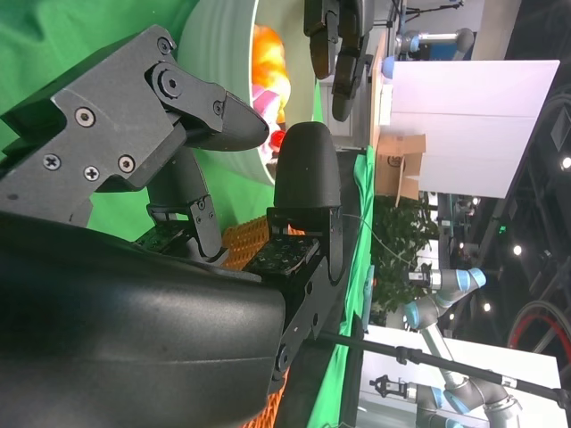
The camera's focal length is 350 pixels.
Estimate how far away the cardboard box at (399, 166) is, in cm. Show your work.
True span ~ 51.0 cm
Edge pixels: (398, 202), (401, 137)
Span in pixels = sqrt((401 - 398)**2 + (202 - 137)**2) = 65 px
Depth = focal length * true span / span in pixels = 350 * 51.0 / 65 = 274.6 cm
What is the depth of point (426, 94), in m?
2.491
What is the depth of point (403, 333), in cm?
208.9
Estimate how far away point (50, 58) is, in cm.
19.8
